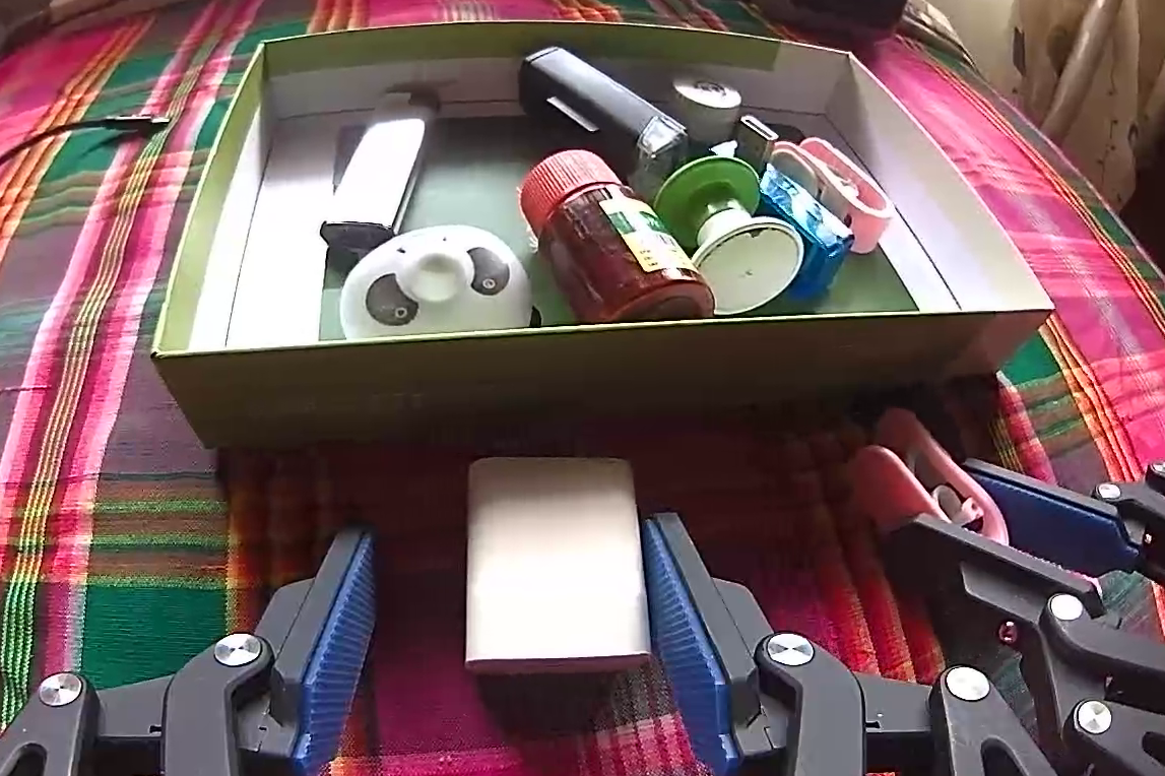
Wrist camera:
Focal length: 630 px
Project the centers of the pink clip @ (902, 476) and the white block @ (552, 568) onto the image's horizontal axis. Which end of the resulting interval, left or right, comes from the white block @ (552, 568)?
left
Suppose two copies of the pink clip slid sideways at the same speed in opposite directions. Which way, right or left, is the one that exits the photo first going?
right
